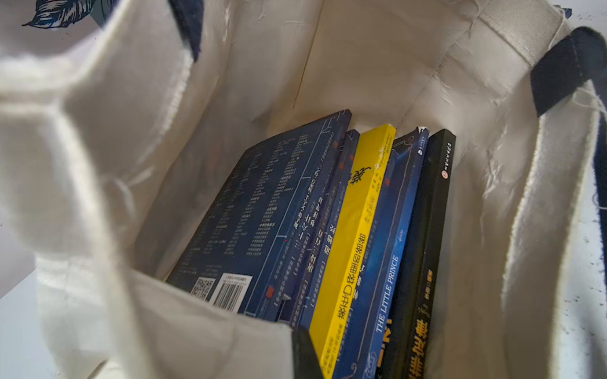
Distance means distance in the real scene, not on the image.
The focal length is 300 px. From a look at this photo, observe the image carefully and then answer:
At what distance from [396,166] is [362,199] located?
1.63 inches

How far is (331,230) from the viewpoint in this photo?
20.4cm

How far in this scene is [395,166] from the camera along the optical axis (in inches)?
9.37

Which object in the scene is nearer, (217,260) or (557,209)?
(557,209)

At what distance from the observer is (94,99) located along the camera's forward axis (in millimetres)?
57

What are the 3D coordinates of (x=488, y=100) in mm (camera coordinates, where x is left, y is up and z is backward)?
(-132, 60, -215)

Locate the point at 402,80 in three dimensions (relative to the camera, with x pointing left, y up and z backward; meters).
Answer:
(-0.088, 0.093, -0.266)

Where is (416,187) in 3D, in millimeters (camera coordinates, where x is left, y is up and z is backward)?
(-83, 2, -226)

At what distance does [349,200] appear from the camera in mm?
227

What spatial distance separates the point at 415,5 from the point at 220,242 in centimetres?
22.9

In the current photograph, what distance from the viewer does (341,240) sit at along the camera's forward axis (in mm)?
197

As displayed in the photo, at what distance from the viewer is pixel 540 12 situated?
0.541ft

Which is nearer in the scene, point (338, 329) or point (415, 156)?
point (338, 329)

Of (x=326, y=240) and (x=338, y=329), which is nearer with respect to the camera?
(x=338, y=329)

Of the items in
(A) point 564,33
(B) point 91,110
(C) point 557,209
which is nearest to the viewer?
(B) point 91,110

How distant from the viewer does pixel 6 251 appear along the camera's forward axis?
20.06 inches

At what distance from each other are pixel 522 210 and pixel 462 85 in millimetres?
122

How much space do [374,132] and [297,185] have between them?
0.088 m

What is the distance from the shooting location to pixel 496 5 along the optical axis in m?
0.180

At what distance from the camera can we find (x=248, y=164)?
0.306 metres

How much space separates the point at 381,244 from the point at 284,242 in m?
0.064

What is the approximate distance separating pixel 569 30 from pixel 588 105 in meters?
0.056

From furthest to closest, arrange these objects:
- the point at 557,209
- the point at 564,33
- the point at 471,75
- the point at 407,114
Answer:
the point at 407,114 > the point at 471,75 > the point at 564,33 > the point at 557,209
